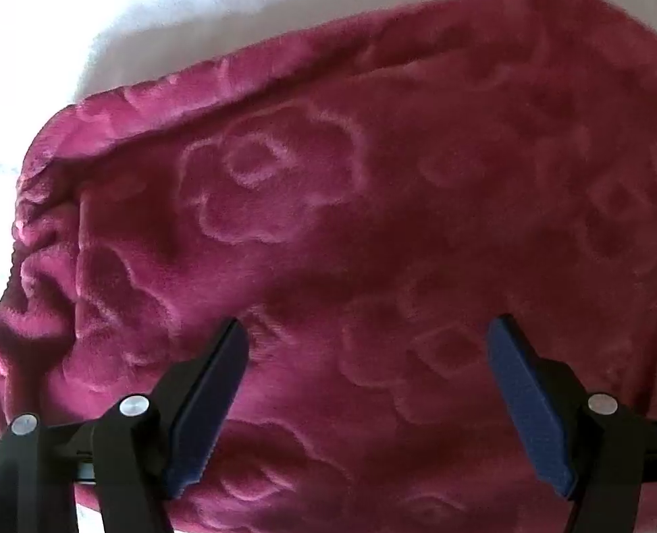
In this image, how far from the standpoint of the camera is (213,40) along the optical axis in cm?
27.4

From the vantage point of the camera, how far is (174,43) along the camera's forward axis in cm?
28.2

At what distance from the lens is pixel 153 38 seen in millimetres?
288

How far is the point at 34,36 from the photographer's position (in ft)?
1.043

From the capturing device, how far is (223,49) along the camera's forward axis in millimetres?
271

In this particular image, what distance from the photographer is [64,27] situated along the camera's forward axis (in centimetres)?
31.2

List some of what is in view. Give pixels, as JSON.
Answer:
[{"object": "pants", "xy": [408, 254]}]

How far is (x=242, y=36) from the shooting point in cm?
27.0

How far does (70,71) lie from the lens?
30.4cm

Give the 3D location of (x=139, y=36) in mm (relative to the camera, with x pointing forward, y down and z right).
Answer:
(292, -189, -168)

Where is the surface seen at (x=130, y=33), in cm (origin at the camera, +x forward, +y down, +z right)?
(29.4, -19.5, -18.0)
